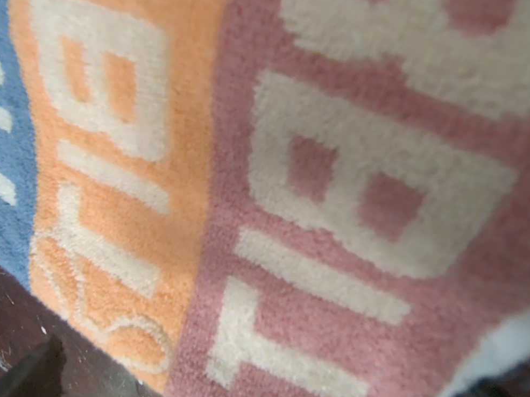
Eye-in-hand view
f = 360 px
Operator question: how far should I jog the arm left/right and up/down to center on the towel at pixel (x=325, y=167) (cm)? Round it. Needs 2 centimetres right and 5 centimetres up to point at the towel.
